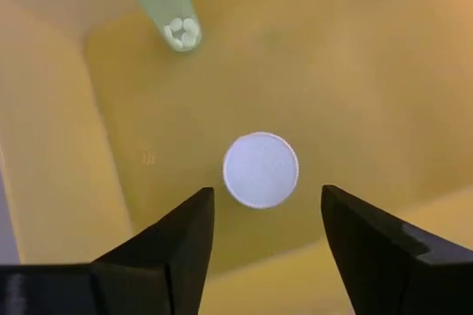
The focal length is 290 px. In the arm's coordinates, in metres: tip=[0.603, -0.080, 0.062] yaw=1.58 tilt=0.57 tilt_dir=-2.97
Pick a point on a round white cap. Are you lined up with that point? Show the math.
Round white cap: pixel (262, 168)
Going straight down, the gripper lands at: (274, 201)
Gap right in the picture ≈ -0.004 m
Gap up in the picture ≈ 0.011 m
Picture right, in the arm's axes = (cos(yaw), sin(yaw)) = (cos(1.58), sin(1.58)) = (-0.009, 1.000)
Picture up, in the arm's axes = (-sin(yaw), cos(yaw)) = (-1.000, -0.009)
Move = gap right × picture right + gap up × picture up = -0.004 × (-0.009, 1.000) + 0.011 × (-1.000, -0.009) = (-0.011, -0.004) m
Goal = tip + move = (0.603, -0.080) + (-0.011, -0.004) = (0.592, -0.084) m
Length of the move = √((-0.011)² + (-0.004)²) = 0.012 m
Lined up (within 0.02 m)? 0.012 < 0.02, so yes
